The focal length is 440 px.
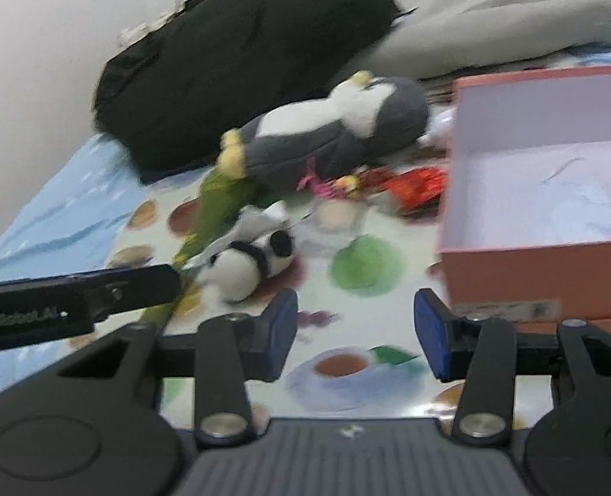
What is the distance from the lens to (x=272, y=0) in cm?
76.5

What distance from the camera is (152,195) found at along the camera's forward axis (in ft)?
2.648

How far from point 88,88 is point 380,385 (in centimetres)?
194.0

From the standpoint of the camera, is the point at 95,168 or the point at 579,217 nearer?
the point at 579,217

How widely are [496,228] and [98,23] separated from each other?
2.094m

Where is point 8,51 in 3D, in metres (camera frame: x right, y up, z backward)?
(-1.184, 0.700, -1.301)

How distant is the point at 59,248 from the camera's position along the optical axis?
765mm

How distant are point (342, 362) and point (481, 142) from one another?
1.235 feet

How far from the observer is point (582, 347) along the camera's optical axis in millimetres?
73

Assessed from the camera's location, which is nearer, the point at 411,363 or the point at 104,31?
the point at 411,363

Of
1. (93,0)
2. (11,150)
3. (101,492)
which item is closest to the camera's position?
(101,492)

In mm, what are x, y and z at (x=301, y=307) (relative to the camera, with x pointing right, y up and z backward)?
(-5, -66, -485)

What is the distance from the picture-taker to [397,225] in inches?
21.29

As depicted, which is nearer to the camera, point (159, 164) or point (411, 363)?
point (411, 363)

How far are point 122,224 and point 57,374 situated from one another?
2.459 ft

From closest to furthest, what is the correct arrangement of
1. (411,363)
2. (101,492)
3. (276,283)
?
(101,492) → (411,363) → (276,283)

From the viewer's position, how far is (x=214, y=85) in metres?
0.774

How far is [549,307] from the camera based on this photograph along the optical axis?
1.027ft

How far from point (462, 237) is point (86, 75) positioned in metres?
1.917

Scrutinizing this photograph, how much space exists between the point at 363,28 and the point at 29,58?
1.471 m

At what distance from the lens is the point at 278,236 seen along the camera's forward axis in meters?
0.504

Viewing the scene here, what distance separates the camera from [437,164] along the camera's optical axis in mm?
610

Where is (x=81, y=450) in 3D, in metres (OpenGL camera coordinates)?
(-0.032, -0.029, -0.051)
